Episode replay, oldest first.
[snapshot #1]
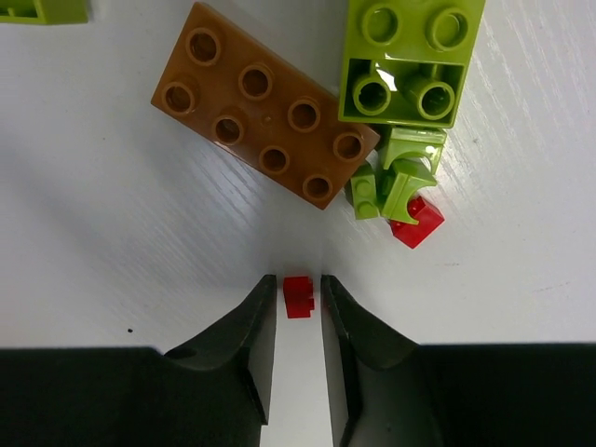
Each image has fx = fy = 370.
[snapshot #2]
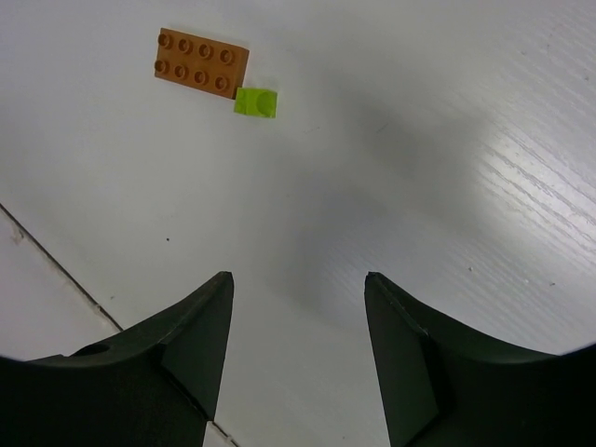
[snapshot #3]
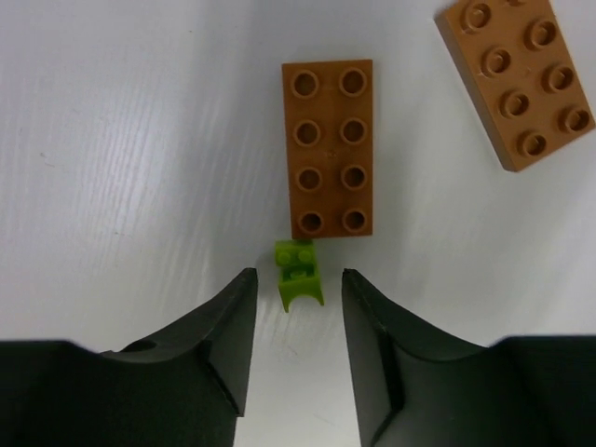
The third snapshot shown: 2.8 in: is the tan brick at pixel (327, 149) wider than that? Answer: No
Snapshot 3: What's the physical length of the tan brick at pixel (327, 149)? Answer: Looks like 2.4 in.
